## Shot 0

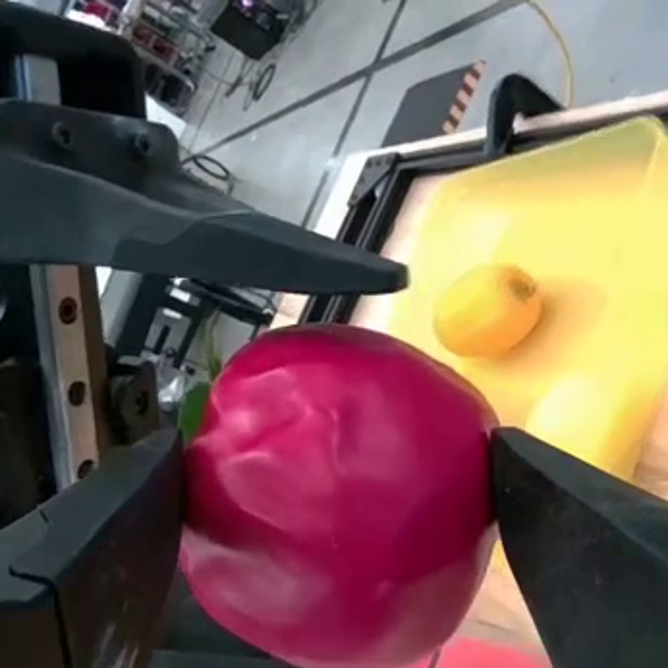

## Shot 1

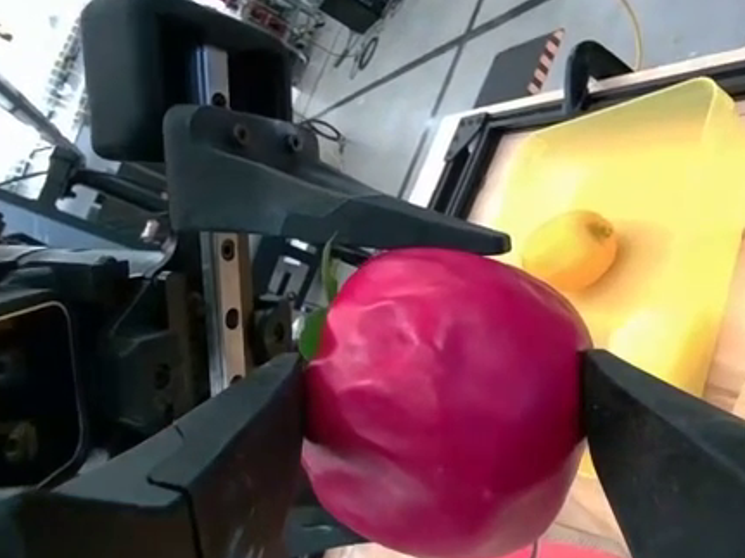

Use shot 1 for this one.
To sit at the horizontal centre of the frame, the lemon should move left.
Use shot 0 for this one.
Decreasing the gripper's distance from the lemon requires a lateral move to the right.
